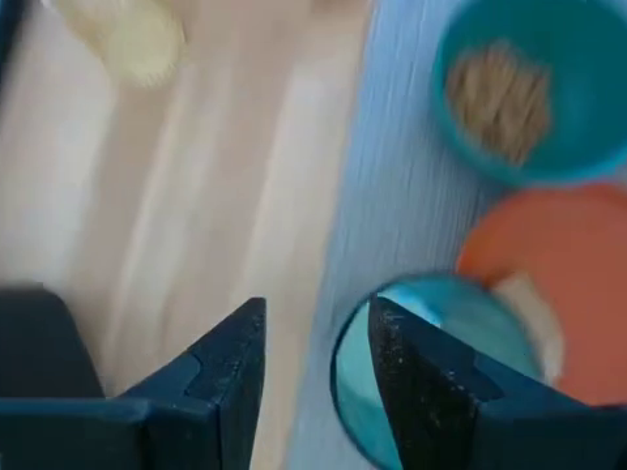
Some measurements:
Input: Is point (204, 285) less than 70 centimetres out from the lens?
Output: Yes
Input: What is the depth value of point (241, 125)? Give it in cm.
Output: 35.0 centimetres
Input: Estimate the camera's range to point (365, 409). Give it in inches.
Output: 12.8 inches
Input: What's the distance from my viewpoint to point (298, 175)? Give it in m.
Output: 0.349 metres
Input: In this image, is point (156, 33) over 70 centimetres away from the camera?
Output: No
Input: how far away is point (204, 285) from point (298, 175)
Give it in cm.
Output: 11.8 centimetres
